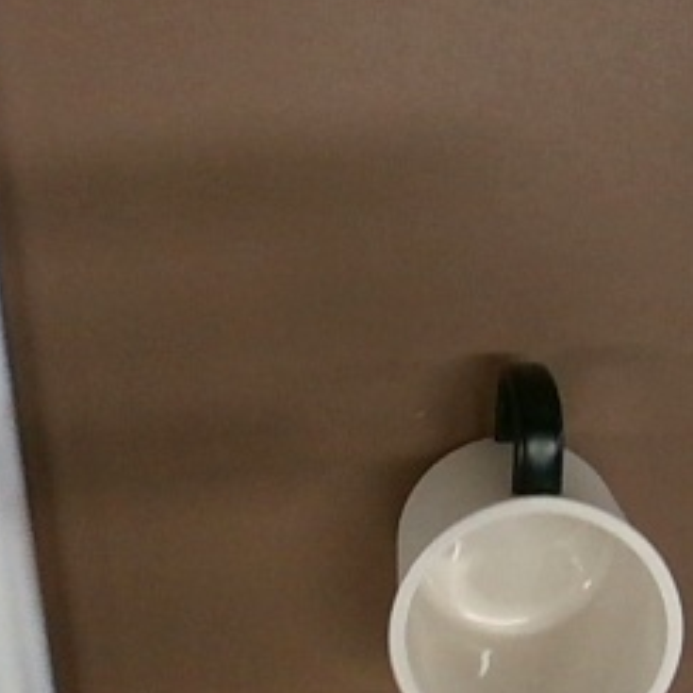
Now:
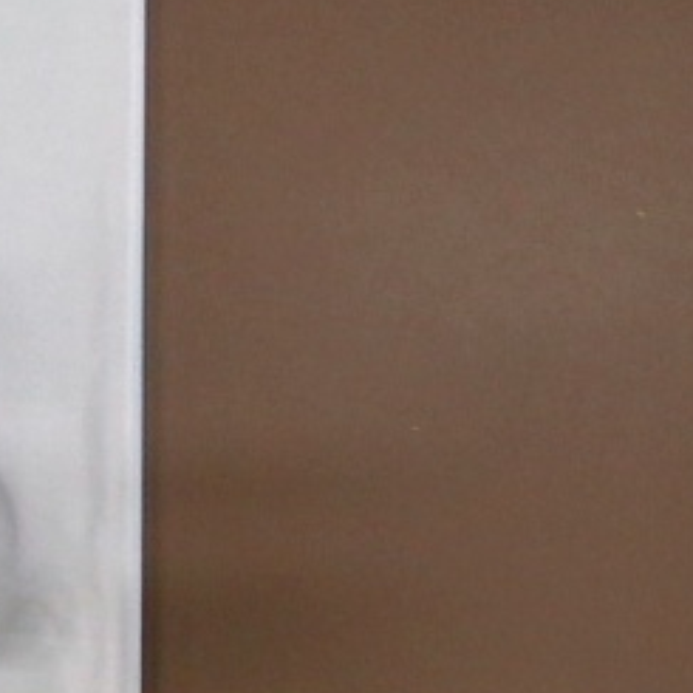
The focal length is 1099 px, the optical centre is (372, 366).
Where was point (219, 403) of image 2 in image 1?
[122, 403]
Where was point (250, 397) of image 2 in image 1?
[167, 392]
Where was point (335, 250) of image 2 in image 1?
[271, 163]
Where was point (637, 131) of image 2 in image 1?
out of view
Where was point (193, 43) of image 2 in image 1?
out of view
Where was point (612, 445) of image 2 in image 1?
out of view
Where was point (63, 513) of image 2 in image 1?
out of view
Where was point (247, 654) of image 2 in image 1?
out of view
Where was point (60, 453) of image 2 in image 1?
out of view
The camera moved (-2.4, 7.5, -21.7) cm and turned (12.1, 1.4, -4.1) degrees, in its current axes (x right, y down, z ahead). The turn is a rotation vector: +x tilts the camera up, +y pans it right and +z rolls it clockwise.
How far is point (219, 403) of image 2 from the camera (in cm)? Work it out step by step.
In image 1: (122, 403)
Lens distortion: small
Without the rotation = (122, 403) rotated by (-12.1, -1.4, 4.1) degrees = (75, 621)
Disparity in y = 621 - 403 = 218 px
Pixels from centre = 621 - 366 = 255 px
Depth = (focal length × move down - pixels from centre × move ahead) / disparity = (1099 × 7.5 - 255 × (-21.7)) / 218 = (8242.5 - (-5533.5)) / 218 = 13776 / 218 = 63.2 cm
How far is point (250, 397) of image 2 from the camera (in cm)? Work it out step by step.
In image 1: (167, 392)
Lens distortion: small
Without the rotation = (167, 392) rotated by (-12.1, -1.4, 4.1) degrees = (123, 613)
Disparity in y = 613 - 397 = 216 px
Pixels from centre = 613 - 366 = 247 px
Depth = (focal length × move down - pixels from centre × move ahead) / disparity = (1099 × 7.5 - 247 × (-21.7)) / 216 = (8242.5 - (-5359.9)) / 216 = 13602.4 / 216 = 63.0 cm
